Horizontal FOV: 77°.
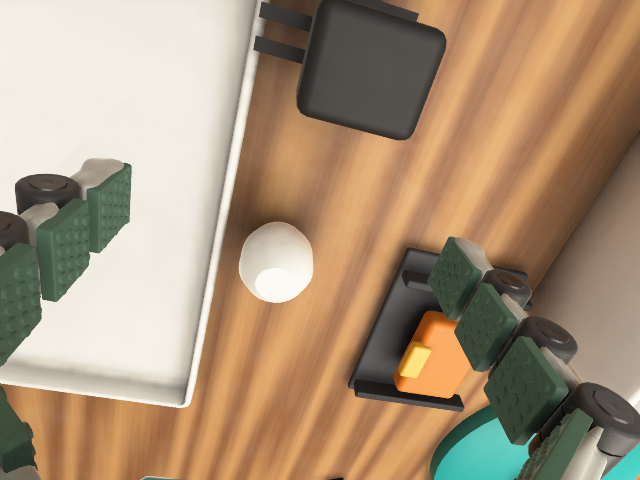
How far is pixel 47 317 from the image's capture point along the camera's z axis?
14.48 inches

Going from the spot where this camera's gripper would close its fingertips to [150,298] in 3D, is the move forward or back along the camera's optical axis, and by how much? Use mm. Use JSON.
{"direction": "forward", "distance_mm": 213}

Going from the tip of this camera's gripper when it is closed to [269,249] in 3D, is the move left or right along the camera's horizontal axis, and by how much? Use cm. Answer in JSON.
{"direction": "left", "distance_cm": 2.6}

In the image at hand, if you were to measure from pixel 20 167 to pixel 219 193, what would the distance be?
0.15m

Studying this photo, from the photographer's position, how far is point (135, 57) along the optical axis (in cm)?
26.4

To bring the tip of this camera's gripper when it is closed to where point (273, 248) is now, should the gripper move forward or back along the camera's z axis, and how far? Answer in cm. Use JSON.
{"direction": "forward", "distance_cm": 13.3}

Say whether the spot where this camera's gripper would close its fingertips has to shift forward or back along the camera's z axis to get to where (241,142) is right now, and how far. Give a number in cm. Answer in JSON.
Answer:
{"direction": "forward", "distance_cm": 13.7}

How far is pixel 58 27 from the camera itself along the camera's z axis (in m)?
0.25

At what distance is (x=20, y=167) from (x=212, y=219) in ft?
0.47

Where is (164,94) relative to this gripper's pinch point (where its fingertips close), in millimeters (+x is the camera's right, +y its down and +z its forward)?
(-98, -96, 127)

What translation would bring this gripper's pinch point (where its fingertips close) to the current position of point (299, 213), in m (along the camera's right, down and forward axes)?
(-0.008, -0.018, 0.185)

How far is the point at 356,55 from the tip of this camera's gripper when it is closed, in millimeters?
107

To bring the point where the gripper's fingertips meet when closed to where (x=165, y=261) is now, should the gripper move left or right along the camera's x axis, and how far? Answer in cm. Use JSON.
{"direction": "left", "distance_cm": 12.4}

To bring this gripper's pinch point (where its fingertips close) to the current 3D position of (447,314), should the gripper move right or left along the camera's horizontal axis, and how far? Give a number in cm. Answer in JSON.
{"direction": "right", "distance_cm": 5.6}

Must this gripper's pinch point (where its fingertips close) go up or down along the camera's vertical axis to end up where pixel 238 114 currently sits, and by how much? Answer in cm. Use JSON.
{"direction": "up", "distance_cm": 7.8}

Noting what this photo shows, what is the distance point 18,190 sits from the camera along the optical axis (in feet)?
0.34

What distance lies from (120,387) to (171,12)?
343 millimetres

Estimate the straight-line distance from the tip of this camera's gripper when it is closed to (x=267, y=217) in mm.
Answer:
189

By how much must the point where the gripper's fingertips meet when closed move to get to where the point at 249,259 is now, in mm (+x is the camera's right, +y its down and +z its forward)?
(-41, 18, 136)

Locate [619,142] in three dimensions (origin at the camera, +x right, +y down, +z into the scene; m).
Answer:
(0.238, -0.077, 0.317)
